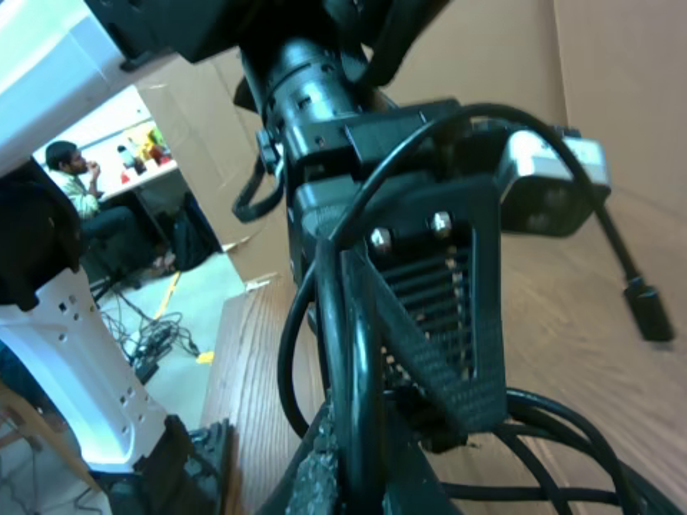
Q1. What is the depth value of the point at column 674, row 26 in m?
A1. 0.565

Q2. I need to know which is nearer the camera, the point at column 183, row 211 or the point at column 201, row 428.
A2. point at column 201, row 428

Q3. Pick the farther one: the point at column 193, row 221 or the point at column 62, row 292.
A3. point at column 193, row 221

